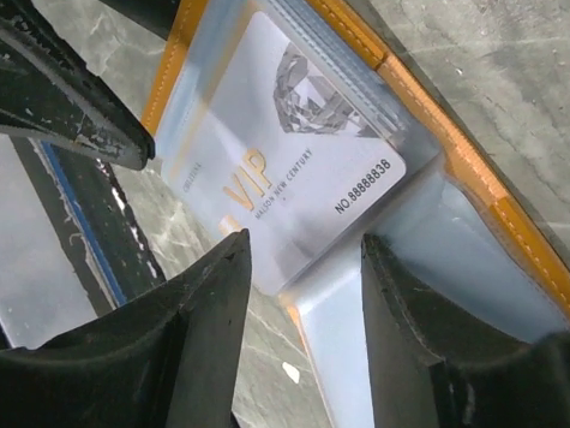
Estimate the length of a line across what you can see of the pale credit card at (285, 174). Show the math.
Actual size: about 6.4 cm
Edge pixels: (201, 84), (340, 234)
Size in pixels = sqrt((340 - 201)^2 + (234 - 84)^2) = 205 px
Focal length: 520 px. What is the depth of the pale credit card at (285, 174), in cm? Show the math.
Depth = focal length * actual size / size in pixels = 520 * 6.4 / 205 = 16.2 cm
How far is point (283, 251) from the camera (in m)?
0.164
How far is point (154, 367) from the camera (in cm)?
6.6
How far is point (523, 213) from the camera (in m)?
0.118
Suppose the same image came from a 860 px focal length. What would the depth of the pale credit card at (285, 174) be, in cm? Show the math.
Depth = focal length * actual size / size in pixels = 860 * 6.4 / 205 = 26.8 cm
